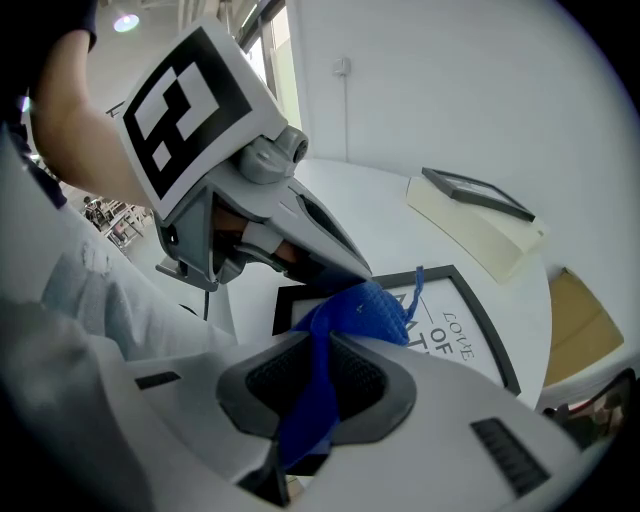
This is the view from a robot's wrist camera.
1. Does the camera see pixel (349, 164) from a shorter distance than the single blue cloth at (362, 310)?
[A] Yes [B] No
B
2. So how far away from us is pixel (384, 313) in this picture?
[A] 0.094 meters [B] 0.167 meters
A
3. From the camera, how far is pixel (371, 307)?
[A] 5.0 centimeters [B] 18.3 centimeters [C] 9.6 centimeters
C
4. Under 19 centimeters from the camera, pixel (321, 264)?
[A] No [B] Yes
B
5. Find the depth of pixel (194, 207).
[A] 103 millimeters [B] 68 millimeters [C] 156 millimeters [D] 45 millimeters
B
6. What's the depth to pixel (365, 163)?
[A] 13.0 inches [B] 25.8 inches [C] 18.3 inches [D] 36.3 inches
B
